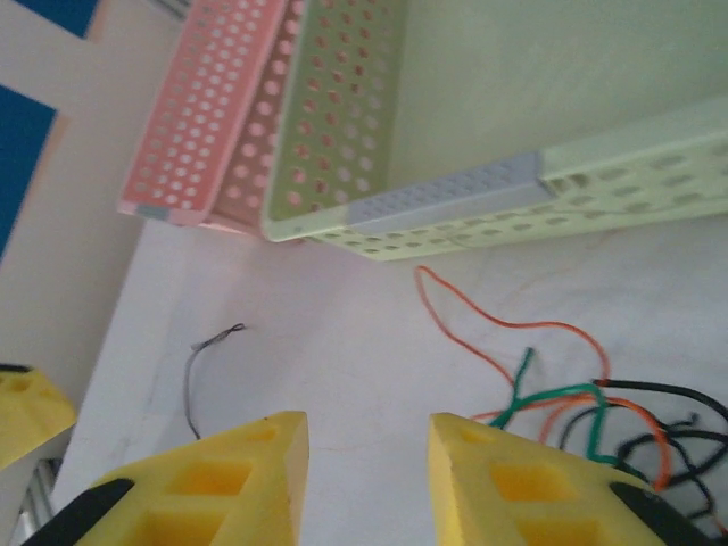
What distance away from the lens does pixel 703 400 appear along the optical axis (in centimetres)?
15.0

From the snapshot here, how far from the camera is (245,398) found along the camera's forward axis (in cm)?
33.7

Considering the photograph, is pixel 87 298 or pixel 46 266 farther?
pixel 87 298

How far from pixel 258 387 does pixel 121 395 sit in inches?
10.71

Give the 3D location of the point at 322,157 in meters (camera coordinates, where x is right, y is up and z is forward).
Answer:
(-0.022, 0.066, 0.255)

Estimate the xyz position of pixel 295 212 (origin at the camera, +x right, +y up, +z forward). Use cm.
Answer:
(-3.5, 3.2, 23.6)

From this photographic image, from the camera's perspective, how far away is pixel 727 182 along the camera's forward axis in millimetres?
136

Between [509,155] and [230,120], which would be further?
[230,120]

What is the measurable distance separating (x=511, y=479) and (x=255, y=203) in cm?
26.1

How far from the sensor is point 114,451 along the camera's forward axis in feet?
1.57

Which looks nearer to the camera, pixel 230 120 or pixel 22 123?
pixel 230 120

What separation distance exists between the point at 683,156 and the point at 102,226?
2.388ft

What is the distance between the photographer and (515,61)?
0.799 feet

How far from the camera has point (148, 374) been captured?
47.1cm

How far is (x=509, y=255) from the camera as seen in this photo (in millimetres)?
217

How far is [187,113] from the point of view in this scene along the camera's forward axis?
0.45 m

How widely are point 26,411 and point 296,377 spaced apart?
14.8 cm
